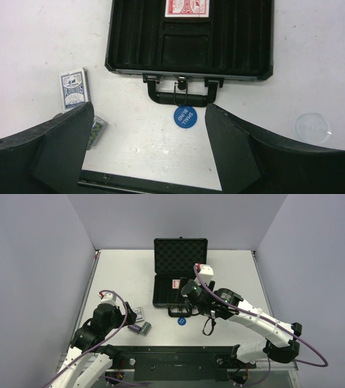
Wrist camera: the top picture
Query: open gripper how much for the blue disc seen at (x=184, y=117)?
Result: 1.9 inches
